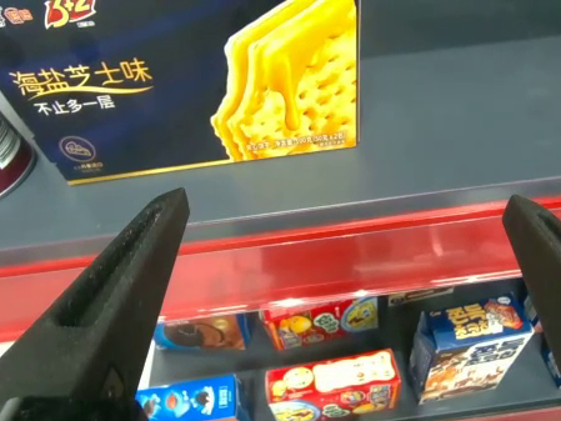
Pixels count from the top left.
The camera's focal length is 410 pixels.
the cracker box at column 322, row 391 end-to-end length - 14.3 centimetres
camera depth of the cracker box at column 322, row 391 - 44.4 centimetres
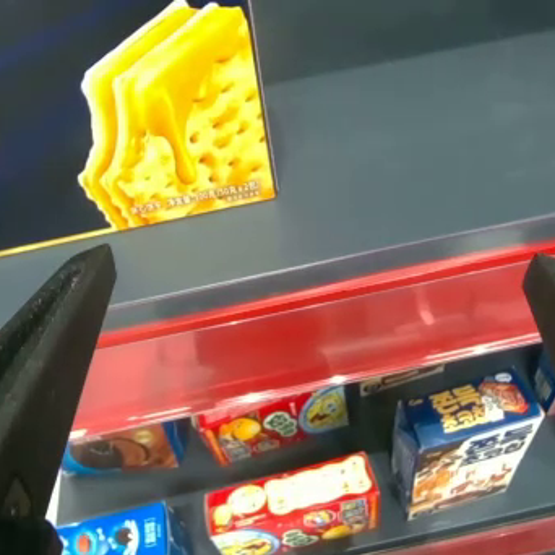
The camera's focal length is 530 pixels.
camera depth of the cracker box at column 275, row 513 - 44.3 centimetres
